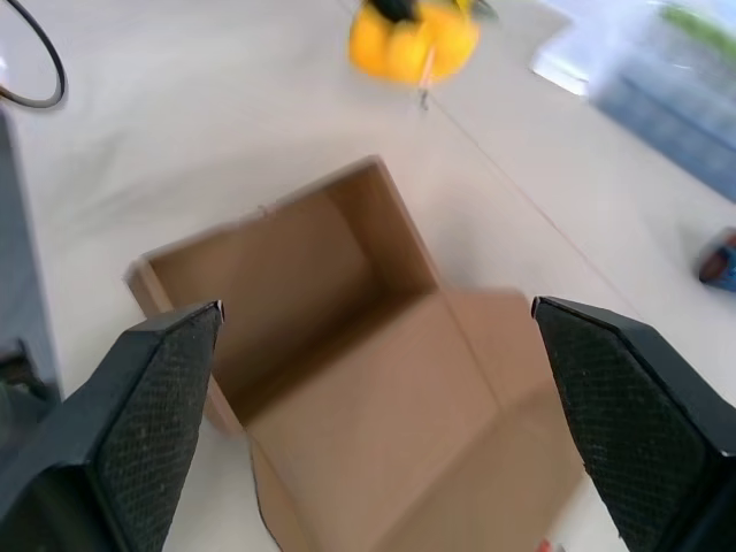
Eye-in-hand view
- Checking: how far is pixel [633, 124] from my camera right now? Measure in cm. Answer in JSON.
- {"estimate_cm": 55.8}
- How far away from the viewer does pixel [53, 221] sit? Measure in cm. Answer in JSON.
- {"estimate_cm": 31.8}
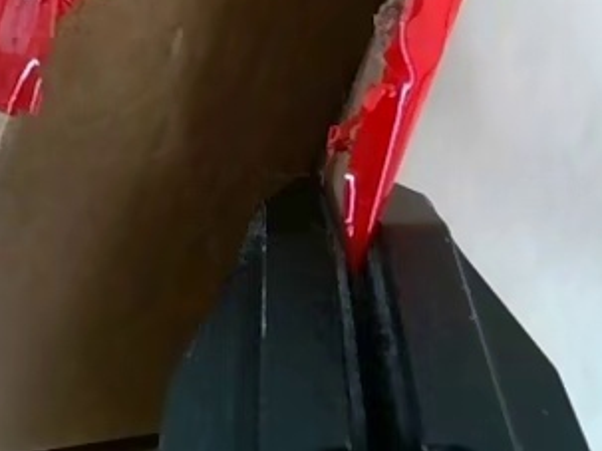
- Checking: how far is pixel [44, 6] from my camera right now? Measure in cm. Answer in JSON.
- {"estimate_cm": 8.6}
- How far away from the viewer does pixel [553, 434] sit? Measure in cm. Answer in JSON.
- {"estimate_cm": 6.3}
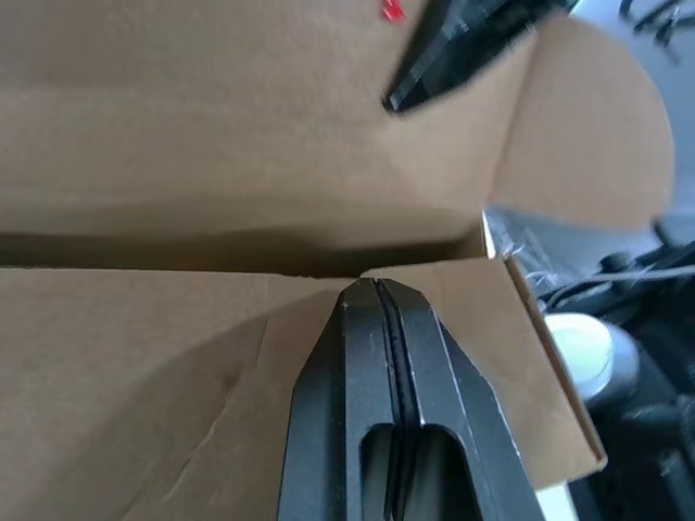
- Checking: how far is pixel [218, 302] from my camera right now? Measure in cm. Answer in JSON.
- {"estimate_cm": 9.5}
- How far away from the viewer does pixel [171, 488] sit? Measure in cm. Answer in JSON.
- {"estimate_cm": 7.9}
